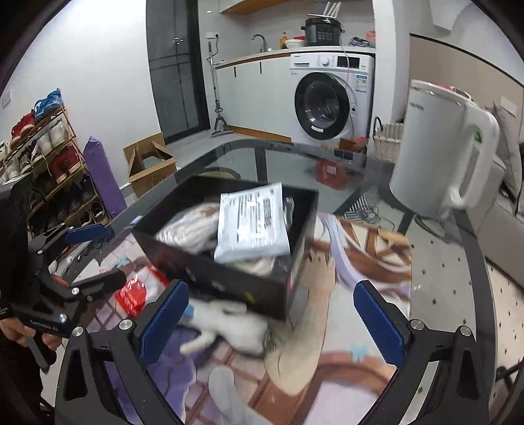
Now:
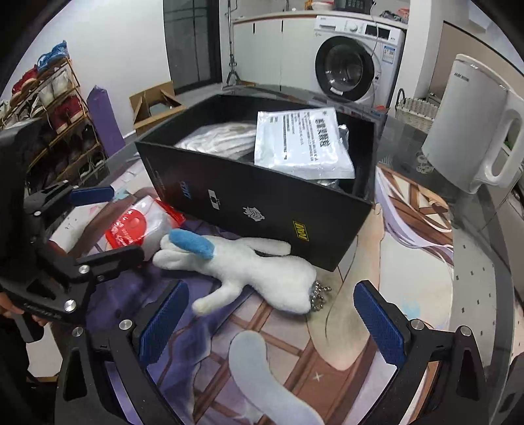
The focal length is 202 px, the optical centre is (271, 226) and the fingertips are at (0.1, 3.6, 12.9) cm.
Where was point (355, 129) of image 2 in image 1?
[300, 200]
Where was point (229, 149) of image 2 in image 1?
[197, 236]
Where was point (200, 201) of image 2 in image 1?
[182, 273]
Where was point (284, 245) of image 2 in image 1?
[242, 306]
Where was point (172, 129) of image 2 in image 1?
[155, 217]
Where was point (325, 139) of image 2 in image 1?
[269, 219]
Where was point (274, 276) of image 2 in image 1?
[236, 329]
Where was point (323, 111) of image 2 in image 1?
[271, 189]
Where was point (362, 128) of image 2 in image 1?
[305, 199]
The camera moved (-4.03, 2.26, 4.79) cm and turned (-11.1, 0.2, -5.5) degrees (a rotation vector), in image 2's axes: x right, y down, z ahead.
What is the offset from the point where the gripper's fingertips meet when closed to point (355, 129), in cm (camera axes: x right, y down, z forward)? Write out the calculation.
Match in image 1: (300, 200)
Lens distortion: too large to triangulate
Depth by eye: about 15.8 cm
Right of the camera: about 7.7 cm
Down from the camera: about -8.9 cm
From the fingertips = (right, down, depth) - fingertips = (7.7, -8.9, 15.8) - (0.1, 3.6, 12.9) = (7.6, -12.5, 2.9) cm
Would closing now pinch that exact spot? no
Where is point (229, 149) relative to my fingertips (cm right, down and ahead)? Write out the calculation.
Match in image 1: (197, 236)
Lens distortion: too large to triangulate
Depth by eye: about 13.5 cm
Right of the camera: about -3.0 cm
Down from the camera: about -5.5 cm
From the fingertips = (right, down, depth) - fingertips = (-3.0, -5.5, 13.5) - (0.1, 3.6, 12.9) = (-3.1, -9.1, 0.6) cm
Would closing now pinch that exact spot? no
